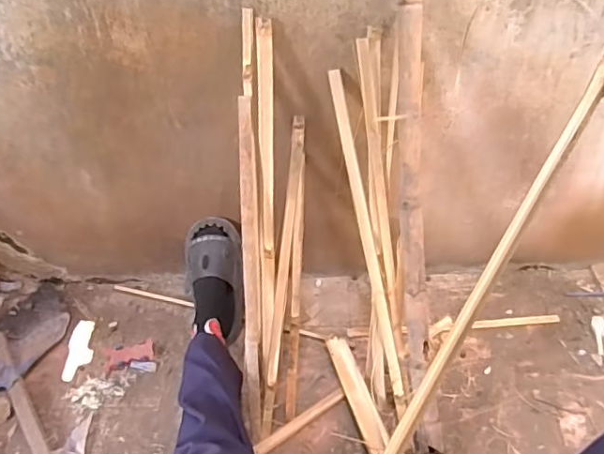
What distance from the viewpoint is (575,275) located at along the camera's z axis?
129.8cm

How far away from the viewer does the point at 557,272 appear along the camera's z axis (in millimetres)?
1314

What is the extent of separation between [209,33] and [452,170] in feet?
1.839

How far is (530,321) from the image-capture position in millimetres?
1212

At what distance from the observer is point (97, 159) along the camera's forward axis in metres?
1.142

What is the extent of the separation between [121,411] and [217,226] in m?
0.426

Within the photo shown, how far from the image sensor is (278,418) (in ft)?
3.556

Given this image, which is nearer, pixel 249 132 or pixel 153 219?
pixel 249 132

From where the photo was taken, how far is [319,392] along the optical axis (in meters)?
1.144

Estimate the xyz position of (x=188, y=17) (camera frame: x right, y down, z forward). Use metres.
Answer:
(-0.192, -0.361, 0.930)

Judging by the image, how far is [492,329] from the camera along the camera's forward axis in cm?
120.4

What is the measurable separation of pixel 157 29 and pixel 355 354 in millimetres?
764

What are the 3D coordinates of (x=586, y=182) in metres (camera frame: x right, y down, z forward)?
(0.619, -0.098, 1.142)

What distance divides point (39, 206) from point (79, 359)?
35.0 cm

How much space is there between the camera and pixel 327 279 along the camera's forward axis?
1351 mm

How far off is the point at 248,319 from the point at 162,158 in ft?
1.260

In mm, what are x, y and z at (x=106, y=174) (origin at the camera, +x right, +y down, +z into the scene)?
(-409, -114, 1164)

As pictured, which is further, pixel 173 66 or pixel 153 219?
pixel 153 219

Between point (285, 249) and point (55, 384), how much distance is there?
1.930 feet

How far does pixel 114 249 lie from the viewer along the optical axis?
1.321 m

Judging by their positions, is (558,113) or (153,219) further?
(153,219)
